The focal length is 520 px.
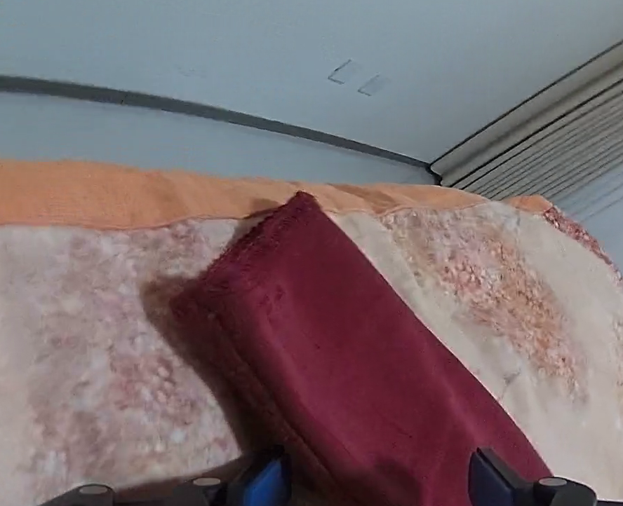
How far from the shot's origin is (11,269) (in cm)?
10.4

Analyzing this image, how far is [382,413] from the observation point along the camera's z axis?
148mm

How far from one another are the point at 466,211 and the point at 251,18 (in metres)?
1.10

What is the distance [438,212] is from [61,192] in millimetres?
227

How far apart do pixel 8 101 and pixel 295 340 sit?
3.973ft

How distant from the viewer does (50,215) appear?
124mm

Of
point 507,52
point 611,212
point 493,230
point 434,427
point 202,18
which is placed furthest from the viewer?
point 611,212

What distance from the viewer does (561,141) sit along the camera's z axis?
2277 mm

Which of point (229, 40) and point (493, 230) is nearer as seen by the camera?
point (493, 230)

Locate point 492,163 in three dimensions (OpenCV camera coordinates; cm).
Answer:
(88.0, -46.3, 246.4)

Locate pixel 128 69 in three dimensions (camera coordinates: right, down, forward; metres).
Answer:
(-0.467, -0.473, 1.211)

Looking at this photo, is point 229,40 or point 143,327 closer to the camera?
point 143,327

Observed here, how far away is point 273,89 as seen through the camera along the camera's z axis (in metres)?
1.58

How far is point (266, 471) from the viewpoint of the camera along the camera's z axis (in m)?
0.11

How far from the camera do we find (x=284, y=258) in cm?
15.2

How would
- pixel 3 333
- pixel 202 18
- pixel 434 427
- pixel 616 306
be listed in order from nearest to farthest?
pixel 3 333 < pixel 434 427 < pixel 616 306 < pixel 202 18

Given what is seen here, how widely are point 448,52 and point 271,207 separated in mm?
1758

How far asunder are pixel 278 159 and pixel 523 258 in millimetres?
1511

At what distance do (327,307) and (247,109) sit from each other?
1.57 m

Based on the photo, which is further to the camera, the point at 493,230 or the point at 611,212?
the point at 611,212

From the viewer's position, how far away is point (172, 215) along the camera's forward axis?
15.8cm

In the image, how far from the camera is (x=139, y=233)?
14.3cm

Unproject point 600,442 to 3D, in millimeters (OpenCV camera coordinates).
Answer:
(197, 126, 302)
